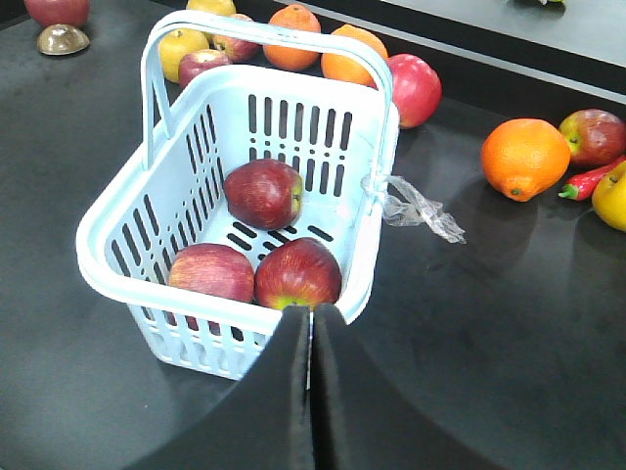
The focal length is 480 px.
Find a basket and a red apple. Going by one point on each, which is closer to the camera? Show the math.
Basket: pixel (238, 115), depth ≈ 49.0 cm
Red apple: pixel (594, 132), depth ≈ 59.1 cm
Depths: 49.0 < 59.1
Answer: basket
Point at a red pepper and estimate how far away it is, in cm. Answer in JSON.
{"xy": [579, 188], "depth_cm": 57.0}
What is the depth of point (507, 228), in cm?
55.5
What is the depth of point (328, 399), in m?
0.08
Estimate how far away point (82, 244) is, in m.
0.31
